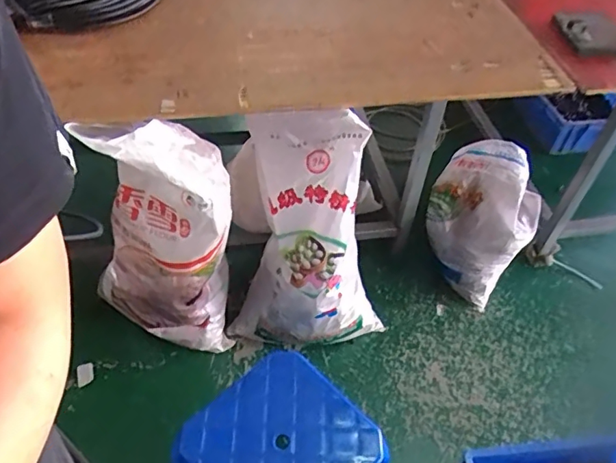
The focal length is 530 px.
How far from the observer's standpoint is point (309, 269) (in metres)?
1.305

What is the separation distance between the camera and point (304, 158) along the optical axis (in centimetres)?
124.9

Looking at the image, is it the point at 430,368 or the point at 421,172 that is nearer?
the point at 430,368

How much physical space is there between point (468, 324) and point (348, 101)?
909mm

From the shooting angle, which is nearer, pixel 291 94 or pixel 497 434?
pixel 291 94

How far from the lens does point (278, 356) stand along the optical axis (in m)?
1.041

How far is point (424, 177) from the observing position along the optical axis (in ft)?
5.550

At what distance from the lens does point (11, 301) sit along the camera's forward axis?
1.081 feet

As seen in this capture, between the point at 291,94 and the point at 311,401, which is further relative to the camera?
the point at 291,94

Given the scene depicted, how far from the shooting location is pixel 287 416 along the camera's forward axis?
38.49 inches

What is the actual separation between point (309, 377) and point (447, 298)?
84.5cm

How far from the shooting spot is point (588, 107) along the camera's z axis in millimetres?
2286

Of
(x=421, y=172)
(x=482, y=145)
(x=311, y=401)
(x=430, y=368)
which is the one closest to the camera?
(x=311, y=401)

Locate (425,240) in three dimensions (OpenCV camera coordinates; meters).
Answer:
(0.408, 0.032, 1.826)

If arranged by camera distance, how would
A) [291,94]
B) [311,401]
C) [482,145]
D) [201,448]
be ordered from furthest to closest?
[482,145]
[291,94]
[311,401]
[201,448]

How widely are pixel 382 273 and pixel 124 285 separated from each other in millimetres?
849

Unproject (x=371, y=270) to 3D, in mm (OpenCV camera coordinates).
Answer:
(221, 133, 1811)

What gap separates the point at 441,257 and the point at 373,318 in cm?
33.1

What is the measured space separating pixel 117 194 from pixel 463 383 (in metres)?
1.093

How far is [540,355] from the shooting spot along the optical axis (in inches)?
64.75

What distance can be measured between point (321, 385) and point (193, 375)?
61.3cm

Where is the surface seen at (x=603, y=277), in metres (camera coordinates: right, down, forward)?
(1.015, 0.156, 1.806)

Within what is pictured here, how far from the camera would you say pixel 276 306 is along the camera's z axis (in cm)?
144.7
